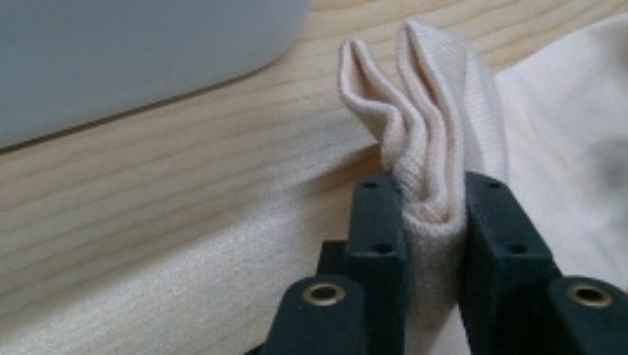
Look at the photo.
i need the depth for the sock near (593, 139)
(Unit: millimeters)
165 millimeters
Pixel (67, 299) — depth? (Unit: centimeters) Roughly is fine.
12 centimeters
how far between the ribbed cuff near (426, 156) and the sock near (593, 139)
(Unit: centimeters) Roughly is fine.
10 centimeters
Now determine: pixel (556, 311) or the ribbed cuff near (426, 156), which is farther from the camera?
the ribbed cuff near (426, 156)
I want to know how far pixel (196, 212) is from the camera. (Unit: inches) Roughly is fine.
5 inches
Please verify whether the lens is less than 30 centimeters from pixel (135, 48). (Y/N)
Y
